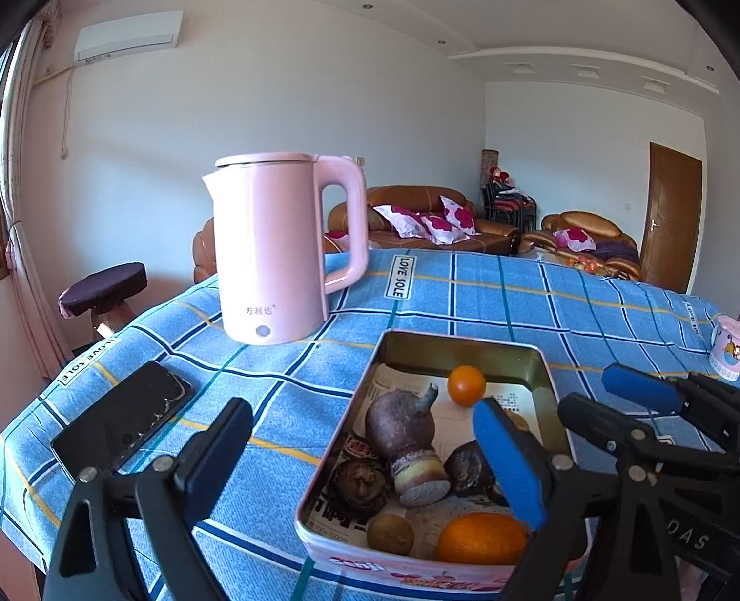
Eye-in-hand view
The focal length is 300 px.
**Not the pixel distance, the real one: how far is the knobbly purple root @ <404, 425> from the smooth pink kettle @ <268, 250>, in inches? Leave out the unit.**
9.0

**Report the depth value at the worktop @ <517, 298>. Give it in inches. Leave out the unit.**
15.6

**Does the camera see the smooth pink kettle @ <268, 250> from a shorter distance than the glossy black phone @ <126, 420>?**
Nope.

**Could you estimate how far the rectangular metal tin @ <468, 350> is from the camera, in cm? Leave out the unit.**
26.2

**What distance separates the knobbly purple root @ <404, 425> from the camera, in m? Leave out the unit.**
0.172

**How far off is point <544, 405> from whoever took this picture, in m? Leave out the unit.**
0.202

